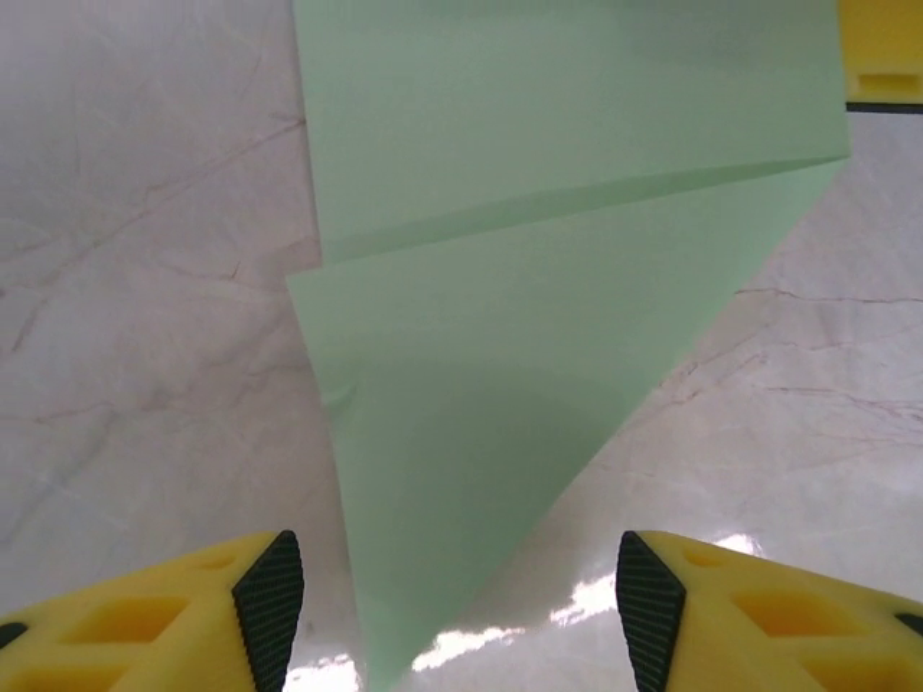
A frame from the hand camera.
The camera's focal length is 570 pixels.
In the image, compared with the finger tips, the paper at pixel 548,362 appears higher.
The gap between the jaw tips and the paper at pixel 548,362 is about 5.5 centimeters.
